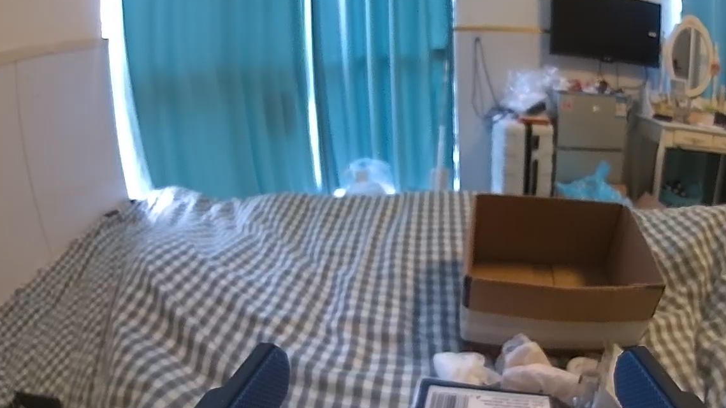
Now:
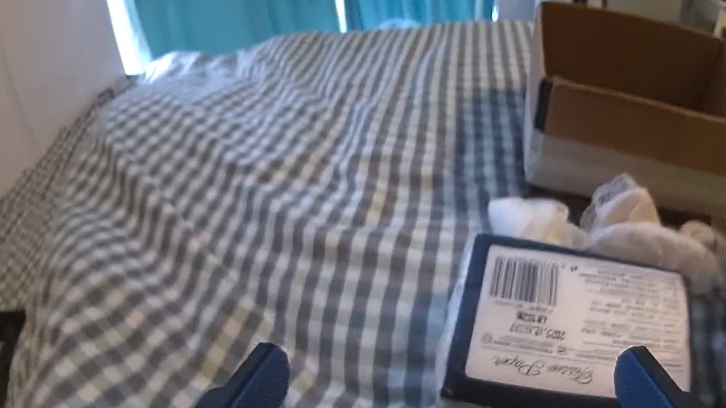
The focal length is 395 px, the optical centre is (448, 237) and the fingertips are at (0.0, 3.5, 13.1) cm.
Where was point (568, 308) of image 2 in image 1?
out of view
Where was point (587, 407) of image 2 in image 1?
out of view
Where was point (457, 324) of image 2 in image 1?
out of view
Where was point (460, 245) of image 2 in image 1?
[414, 383]
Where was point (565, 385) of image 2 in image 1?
out of view
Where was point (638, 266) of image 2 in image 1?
[522, 394]
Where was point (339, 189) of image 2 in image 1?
[332, 342]
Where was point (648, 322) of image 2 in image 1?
out of view
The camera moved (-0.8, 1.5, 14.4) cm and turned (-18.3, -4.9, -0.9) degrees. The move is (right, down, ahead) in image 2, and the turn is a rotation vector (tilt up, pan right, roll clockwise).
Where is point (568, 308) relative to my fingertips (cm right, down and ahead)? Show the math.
Match in image 1: out of view, so can't triangulate
Depth by eye ≈ 16.3 cm
Right of the camera ≈ 5.2 cm
Down from the camera ≈ 3.1 cm
From the fingertips = (right, down, depth) - fingertips = (5.2, 3.1, 16.3) - (0.0, 3.5, 13.1) = (5.2, -0.4, 3.2) cm
Would closing now pinch that exact spot? no
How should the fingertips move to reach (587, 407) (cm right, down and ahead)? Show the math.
Match in image 1: out of view, so can't triangulate
Depth by eye ≈ 14.1 cm
Right of the camera ≈ 5.6 cm
Down from the camera ≈ 6.8 cm
From the fingertips = (right, down, depth) - fingertips = (5.6, 6.8, 14.1) - (0.0, 3.5, 13.1) = (5.6, 3.3, 1.0) cm
Would closing now pinch that exact spot? no
